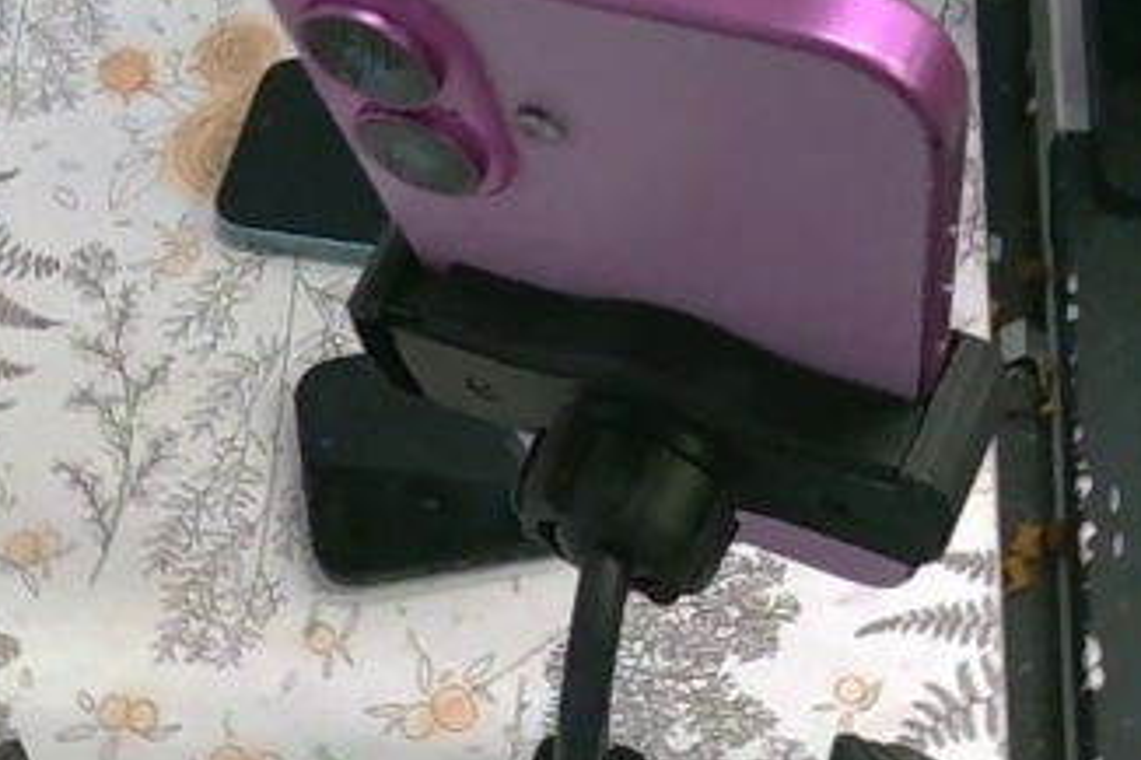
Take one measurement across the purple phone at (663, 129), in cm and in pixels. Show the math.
Physical size ≈ 6.9 cm
Edges: (284, 24), (958, 212)
Size in pixels = √((958 - 284)² + (212 - 24)²) = 700 px
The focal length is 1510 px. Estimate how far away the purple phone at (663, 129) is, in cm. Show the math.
Depth = focal length × physical size / size in pixels = 1510 × 6.9 / 700 = 14.9 cm
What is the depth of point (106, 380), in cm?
45.6
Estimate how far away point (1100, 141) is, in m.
0.444
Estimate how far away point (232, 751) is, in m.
0.398
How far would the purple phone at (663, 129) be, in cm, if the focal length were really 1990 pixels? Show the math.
Depth = focal length × physical size / size in pixels = 1990 × 6.9 / 700 = 19.6 cm
